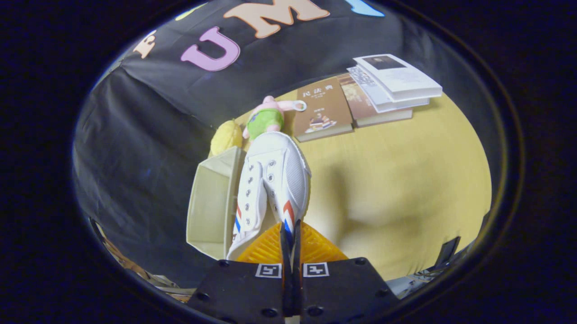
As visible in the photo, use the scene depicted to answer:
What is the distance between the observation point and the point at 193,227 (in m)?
0.307

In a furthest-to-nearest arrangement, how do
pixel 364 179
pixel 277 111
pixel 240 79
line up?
1. pixel 240 79
2. pixel 277 111
3. pixel 364 179

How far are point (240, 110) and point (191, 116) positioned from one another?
0.381 metres

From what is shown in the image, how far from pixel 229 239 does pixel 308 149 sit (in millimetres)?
330

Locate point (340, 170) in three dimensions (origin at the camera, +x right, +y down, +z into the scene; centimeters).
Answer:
(11.7, 0.9, 34.8)

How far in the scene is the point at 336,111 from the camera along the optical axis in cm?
37.2

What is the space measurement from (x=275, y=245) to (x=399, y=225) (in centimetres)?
27.8

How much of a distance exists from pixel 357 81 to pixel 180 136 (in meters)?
1.003

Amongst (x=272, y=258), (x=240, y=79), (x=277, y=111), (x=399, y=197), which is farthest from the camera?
(x=240, y=79)

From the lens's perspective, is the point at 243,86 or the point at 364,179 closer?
the point at 364,179

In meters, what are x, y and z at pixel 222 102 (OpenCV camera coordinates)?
(-0.427, -0.464, 0.759)

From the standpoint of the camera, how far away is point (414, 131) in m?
0.268

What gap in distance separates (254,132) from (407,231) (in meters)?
0.522

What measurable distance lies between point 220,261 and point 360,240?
292 millimetres

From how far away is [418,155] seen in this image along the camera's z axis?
25.0cm

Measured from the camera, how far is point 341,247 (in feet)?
0.875

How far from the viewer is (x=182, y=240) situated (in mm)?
569

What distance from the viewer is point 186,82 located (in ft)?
1.839

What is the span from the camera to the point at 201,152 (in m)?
0.861

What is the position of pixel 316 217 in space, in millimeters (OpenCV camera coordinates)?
(57, 136, 330)

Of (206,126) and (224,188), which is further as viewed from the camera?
(206,126)

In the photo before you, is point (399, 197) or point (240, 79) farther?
point (240, 79)

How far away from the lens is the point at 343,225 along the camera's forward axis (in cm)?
29.0
